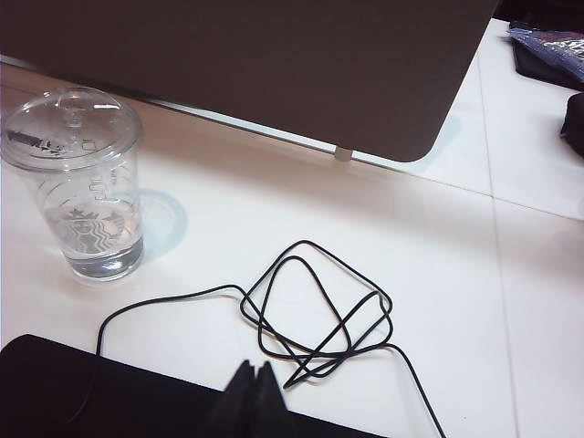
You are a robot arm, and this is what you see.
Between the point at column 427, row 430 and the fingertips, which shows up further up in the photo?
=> the fingertips
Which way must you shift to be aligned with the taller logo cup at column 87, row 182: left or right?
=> left
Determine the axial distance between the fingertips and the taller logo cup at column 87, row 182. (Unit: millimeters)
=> 193
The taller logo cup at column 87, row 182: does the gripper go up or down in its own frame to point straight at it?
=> down
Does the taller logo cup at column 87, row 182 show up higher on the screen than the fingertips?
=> yes
